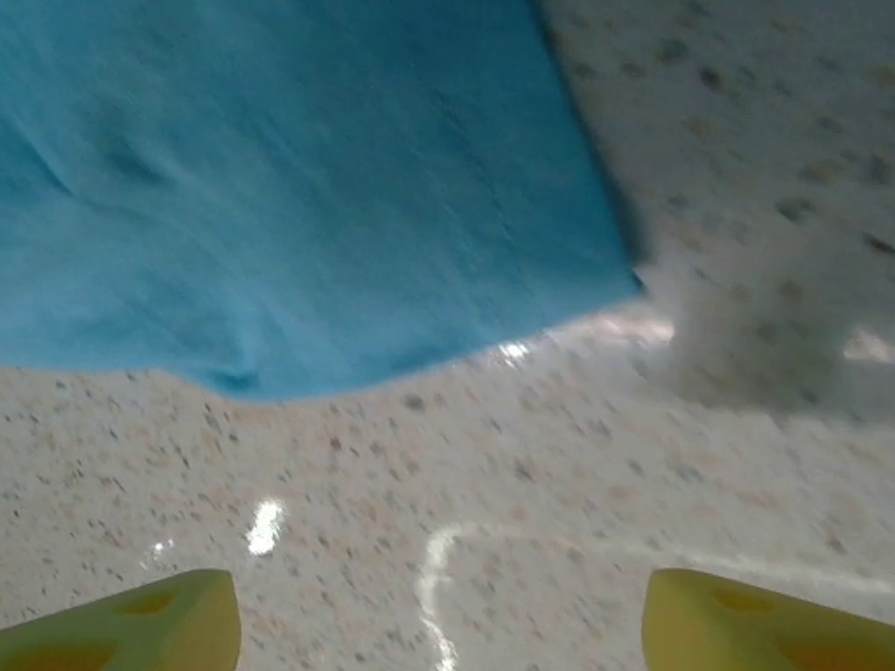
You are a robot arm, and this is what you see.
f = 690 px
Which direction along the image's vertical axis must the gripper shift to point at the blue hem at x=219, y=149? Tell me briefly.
Needs to go up.
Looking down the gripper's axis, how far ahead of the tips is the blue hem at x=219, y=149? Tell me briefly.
Approx. 1.7 inches.
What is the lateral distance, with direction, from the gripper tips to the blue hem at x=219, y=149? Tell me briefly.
Approximately 1.4 inches left.
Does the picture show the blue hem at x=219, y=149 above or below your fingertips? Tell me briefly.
The blue hem at x=219, y=149 appears above the fingertips in the picture.
